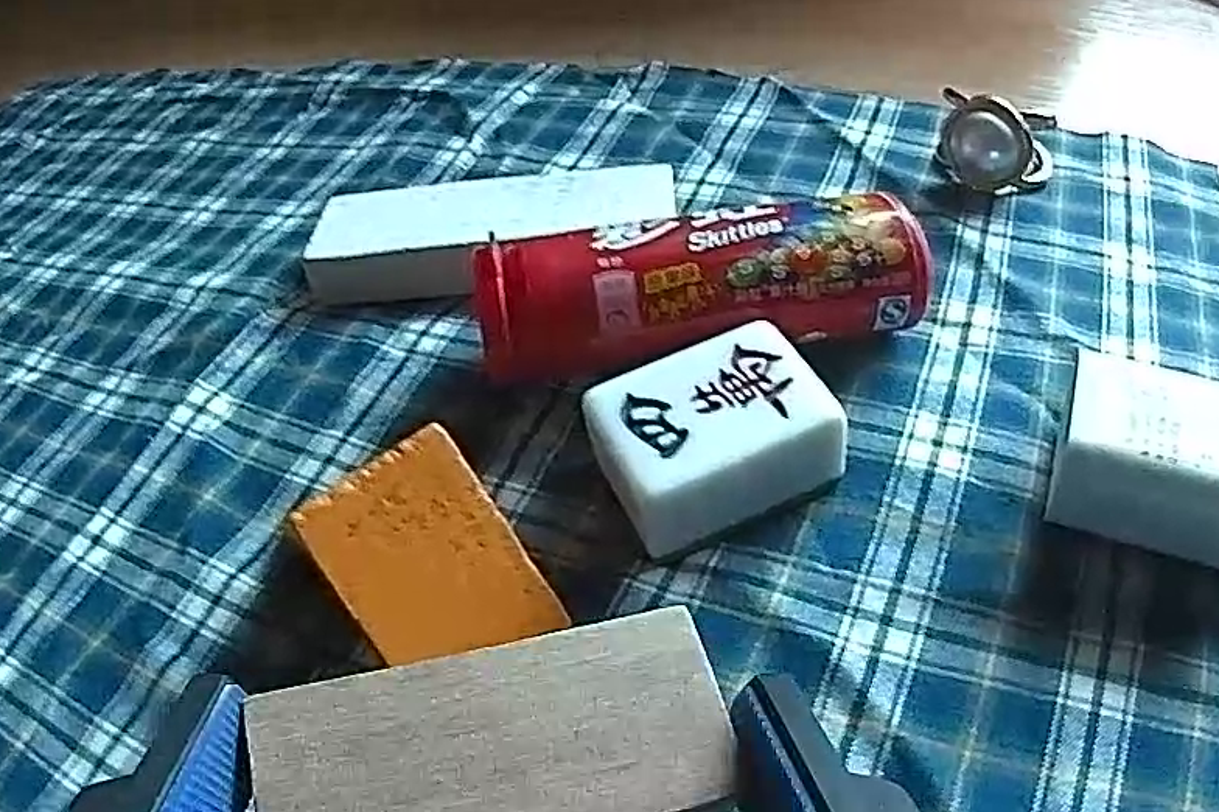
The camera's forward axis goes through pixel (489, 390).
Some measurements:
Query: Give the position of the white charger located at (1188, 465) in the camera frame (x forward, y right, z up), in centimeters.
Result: [12.6, 11.2, -0.4]
